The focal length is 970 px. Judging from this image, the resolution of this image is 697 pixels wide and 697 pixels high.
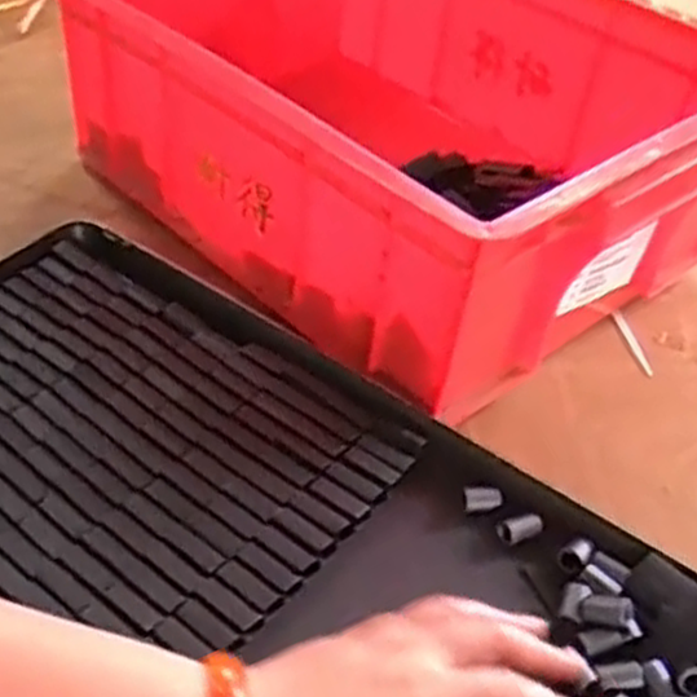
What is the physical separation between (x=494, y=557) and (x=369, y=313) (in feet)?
0.522

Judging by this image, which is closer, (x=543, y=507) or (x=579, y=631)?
(x=579, y=631)

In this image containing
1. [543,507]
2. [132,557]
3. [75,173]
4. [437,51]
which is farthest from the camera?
[437,51]

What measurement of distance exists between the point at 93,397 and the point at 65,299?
8.8 centimetres

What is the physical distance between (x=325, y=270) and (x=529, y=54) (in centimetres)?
29.1

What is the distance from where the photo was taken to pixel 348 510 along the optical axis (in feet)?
1.691

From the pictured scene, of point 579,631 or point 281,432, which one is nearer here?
point 579,631

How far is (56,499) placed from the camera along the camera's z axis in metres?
0.495

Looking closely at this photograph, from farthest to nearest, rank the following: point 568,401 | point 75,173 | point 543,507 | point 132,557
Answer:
point 75,173 → point 568,401 → point 543,507 → point 132,557

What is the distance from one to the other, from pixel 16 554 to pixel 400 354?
0.815 ft

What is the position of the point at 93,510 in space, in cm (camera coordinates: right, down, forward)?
(-13.3, 8.4, 49.1)

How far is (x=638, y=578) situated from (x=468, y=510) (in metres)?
0.089

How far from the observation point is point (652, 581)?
498mm

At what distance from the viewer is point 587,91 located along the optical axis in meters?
0.755

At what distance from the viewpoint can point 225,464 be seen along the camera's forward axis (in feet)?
1.739

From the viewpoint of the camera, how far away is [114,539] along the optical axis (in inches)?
18.92

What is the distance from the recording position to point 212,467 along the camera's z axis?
527 mm

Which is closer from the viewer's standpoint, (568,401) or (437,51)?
(568,401)

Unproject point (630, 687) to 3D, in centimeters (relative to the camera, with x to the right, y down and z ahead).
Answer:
(12.8, 15.6, 46.0)

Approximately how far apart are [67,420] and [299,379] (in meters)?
0.138

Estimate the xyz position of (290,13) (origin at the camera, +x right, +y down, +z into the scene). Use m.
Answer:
(-0.051, -0.280, 0.835)

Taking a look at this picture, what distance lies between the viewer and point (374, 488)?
20.94 inches

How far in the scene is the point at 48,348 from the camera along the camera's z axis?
57.8cm
